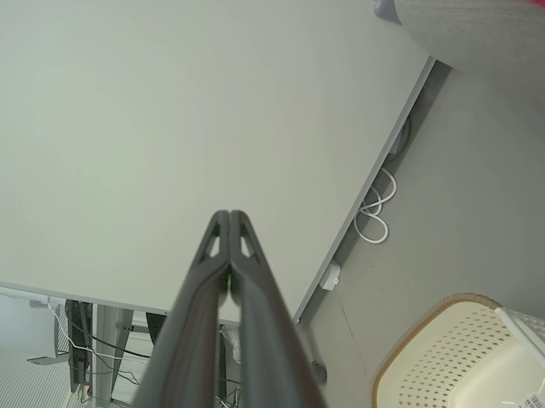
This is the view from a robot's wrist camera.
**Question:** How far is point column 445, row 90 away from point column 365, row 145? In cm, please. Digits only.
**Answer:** 21.1

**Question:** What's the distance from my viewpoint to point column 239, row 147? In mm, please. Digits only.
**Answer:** 695

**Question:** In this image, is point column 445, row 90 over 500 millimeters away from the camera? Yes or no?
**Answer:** yes

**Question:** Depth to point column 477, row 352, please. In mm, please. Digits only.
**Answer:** 486

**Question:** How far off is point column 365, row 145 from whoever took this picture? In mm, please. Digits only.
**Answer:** 747

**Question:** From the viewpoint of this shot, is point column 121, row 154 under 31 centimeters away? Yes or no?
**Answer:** no

